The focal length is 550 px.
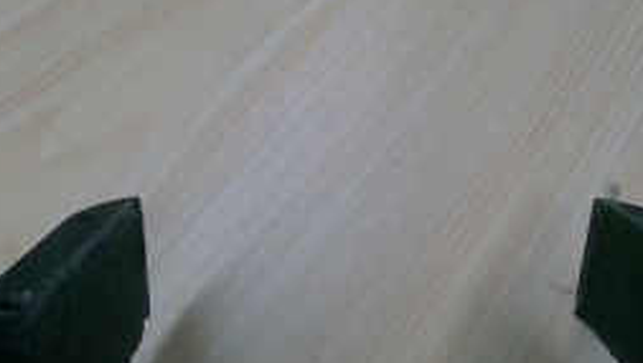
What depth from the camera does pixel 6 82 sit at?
143 millimetres

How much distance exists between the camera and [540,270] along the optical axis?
0.380 feet

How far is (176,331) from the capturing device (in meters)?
0.110

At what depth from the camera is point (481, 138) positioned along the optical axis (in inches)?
5.22

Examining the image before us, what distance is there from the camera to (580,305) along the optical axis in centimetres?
10.9

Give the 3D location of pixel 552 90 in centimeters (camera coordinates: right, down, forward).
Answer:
(5.8, -2.3, 14.0)

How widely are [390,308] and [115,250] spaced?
5.6cm

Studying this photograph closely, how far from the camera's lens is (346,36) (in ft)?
0.492

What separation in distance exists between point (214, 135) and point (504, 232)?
0.231 ft

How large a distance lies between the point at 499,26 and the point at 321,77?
0.169 feet

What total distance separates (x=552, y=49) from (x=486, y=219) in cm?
5.6

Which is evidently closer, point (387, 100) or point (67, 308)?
point (67, 308)

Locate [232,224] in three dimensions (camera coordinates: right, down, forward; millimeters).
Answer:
(-20, 10, 122)

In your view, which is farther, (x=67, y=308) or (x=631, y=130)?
(x=631, y=130)

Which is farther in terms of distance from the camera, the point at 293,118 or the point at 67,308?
the point at 293,118

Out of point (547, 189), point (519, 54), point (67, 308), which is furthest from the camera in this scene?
point (519, 54)

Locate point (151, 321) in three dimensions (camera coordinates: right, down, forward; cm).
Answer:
(-3.5, 2.8, 11.1)

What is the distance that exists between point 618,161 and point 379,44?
0.065m

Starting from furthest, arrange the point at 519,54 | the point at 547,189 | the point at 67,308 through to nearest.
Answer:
1. the point at 519,54
2. the point at 547,189
3. the point at 67,308

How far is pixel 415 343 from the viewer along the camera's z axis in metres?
0.108

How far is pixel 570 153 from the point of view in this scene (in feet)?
0.427

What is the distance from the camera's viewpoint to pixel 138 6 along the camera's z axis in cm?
15.7

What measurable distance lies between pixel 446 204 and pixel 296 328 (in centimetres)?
4.3
